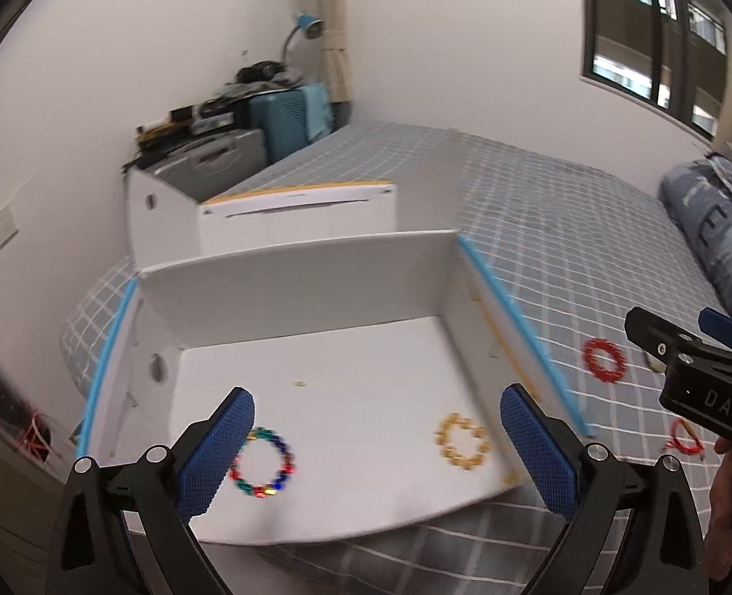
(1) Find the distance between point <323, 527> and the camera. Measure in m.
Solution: 0.194 metres.
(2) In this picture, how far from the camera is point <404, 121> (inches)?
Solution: 45.6 inches.
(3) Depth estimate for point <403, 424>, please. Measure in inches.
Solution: 10.5 inches.
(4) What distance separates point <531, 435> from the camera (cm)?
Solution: 8.0 centimetres.
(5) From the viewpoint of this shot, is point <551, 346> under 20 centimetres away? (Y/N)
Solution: N.
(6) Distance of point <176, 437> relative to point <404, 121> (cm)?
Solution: 132.8 centimetres.
